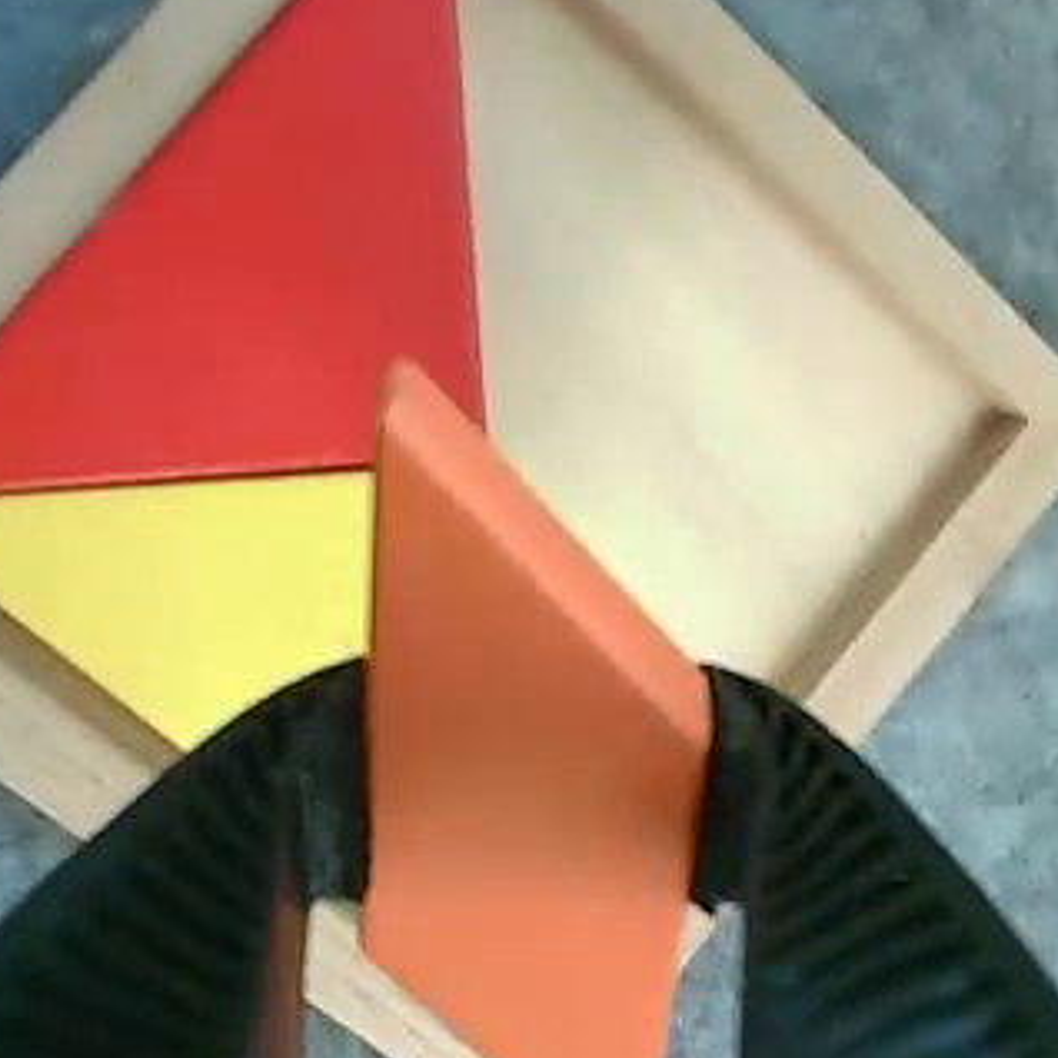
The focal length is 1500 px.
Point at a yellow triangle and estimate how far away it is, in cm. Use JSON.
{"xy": [191, 597], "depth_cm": 16.9}
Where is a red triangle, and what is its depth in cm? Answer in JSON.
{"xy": [214, 334], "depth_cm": 16.4}
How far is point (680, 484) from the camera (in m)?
0.189
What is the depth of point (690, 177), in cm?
18.6
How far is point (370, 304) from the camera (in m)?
0.168
